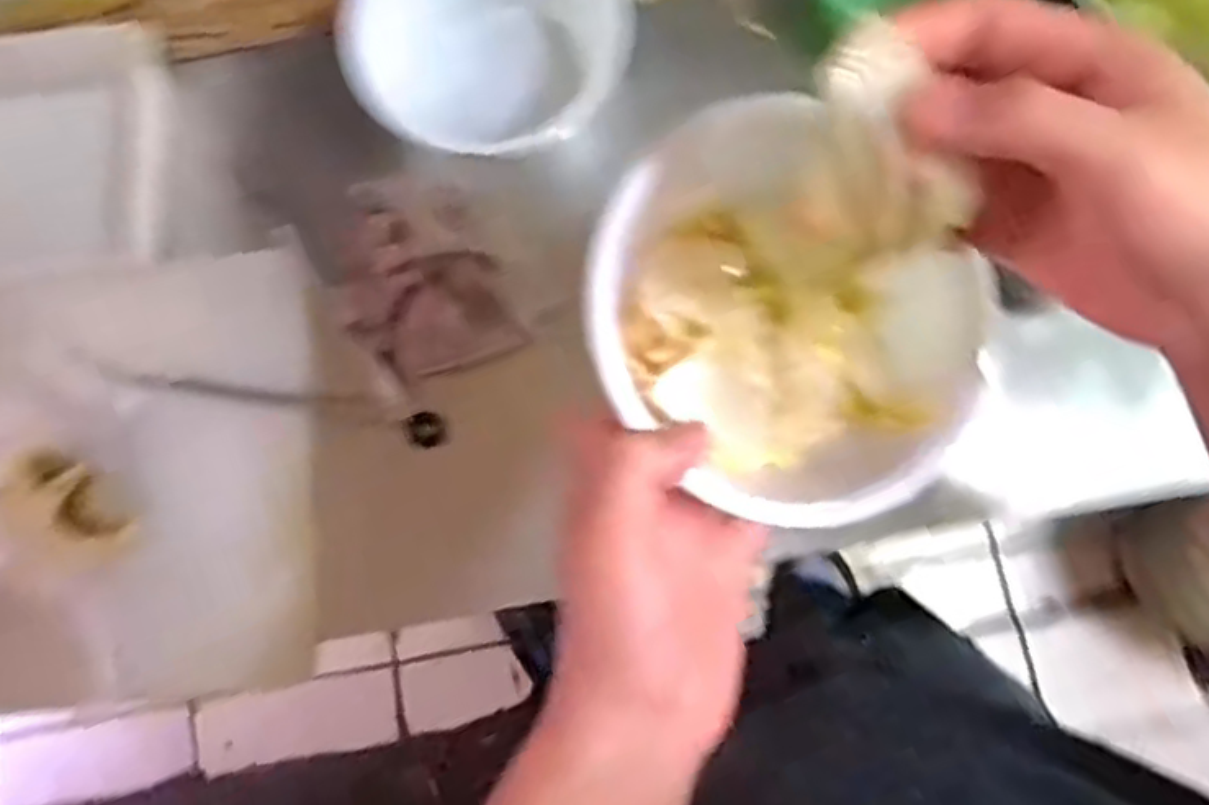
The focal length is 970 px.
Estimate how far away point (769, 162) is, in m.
0.361
